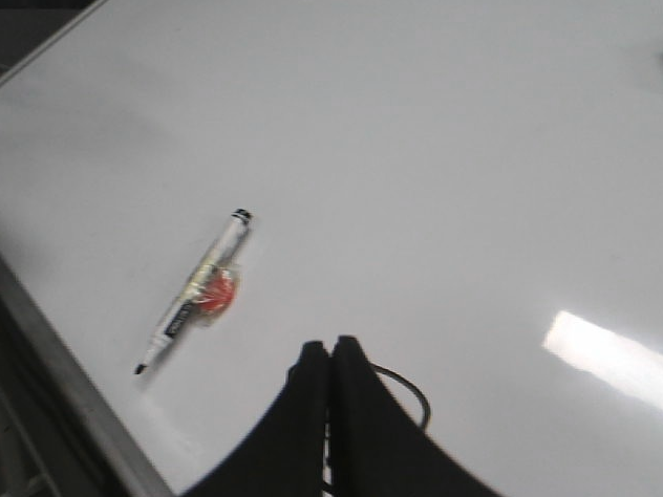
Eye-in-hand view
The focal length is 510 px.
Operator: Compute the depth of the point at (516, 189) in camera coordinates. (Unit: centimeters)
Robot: roughly 35.1 centimeters
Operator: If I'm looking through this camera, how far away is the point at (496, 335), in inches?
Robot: roughly 12.2 inches
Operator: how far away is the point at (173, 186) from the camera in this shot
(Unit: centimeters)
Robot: roughly 46.2 centimeters
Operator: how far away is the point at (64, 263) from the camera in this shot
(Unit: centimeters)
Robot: roughly 45.4 centimeters
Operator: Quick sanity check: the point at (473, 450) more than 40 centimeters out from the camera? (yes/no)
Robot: no
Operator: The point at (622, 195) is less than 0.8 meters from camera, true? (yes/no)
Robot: yes
